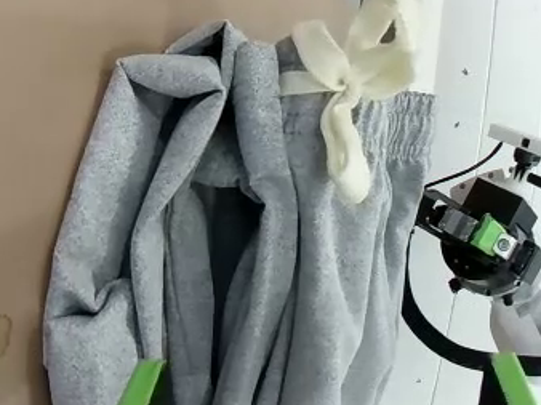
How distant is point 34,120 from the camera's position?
0.429ft

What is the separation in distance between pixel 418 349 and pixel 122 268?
68.34 inches

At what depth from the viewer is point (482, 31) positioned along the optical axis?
1.679 meters

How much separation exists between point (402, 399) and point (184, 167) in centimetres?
179.7

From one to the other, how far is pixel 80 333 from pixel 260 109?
0.089m

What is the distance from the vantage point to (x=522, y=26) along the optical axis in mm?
1643

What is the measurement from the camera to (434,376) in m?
1.754

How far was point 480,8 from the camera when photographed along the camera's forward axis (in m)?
1.673

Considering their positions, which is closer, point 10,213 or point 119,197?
point 10,213

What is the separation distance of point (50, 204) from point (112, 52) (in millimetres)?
47

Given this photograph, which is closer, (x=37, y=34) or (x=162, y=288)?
(x=37, y=34)

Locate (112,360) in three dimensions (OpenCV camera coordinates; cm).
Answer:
(-4.4, 4.5, 15.5)

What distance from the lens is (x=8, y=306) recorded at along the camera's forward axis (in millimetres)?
132

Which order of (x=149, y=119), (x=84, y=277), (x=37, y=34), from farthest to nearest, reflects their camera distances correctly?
(x=149, y=119) → (x=84, y=277) → (x=37, y=34)

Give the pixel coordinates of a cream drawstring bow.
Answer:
(360, 71)

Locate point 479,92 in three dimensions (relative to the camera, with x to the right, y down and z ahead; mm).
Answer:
(651, -338, 1700)

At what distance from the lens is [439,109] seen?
1.742 m

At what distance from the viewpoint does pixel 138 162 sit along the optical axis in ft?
0.566
